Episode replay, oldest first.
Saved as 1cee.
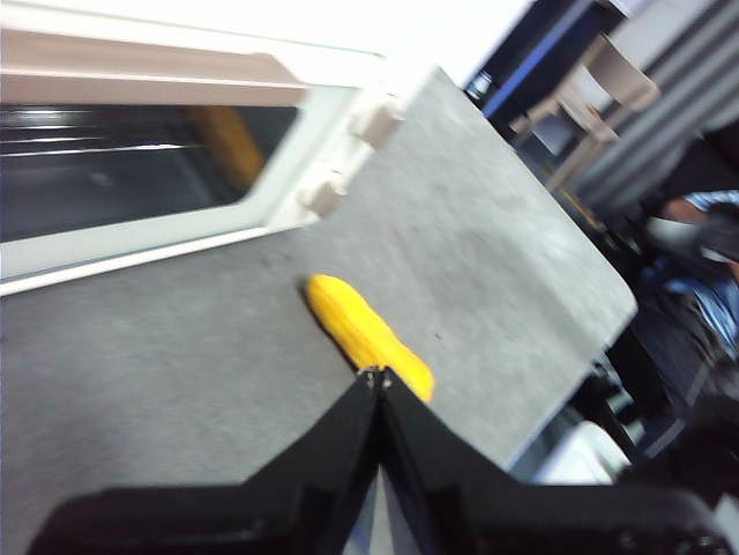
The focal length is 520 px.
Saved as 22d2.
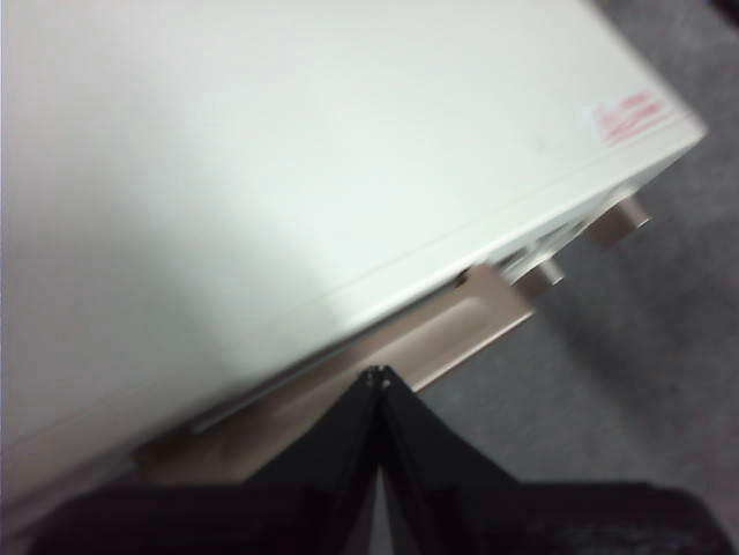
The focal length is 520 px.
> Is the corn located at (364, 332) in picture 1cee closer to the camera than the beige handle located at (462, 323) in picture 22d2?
Nope
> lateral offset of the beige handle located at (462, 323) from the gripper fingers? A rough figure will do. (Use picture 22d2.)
1 inch to the right
